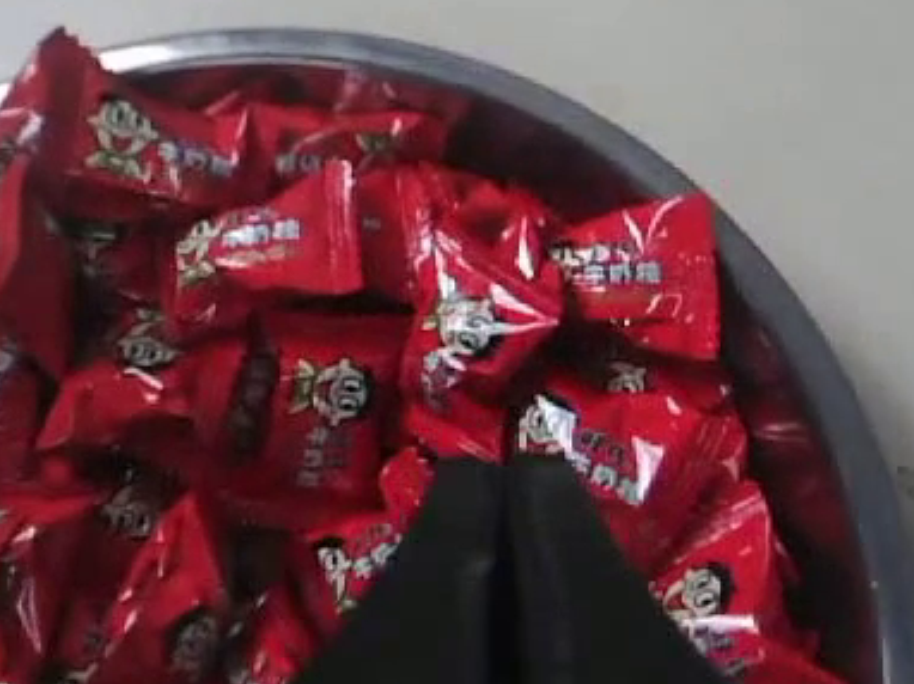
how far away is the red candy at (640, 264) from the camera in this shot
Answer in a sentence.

In this image, the depth of the red candy at (640, 264) is roughly 8.4 inches.

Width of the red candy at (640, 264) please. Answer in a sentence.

Edge to edge, the red candy at (640, 264) spans 1.1 inches.

